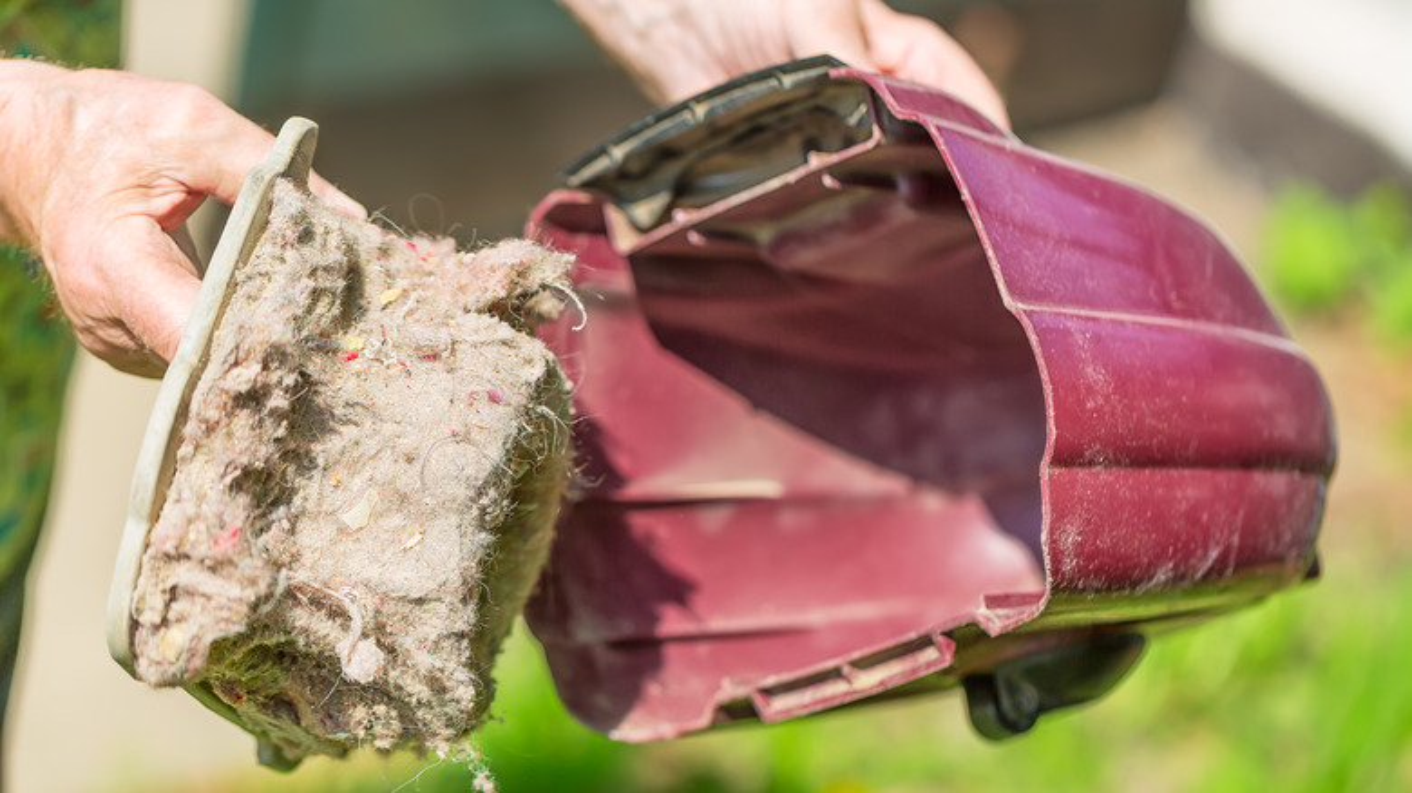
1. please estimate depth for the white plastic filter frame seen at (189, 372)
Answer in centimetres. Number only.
62
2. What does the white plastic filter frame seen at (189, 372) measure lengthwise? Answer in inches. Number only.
7
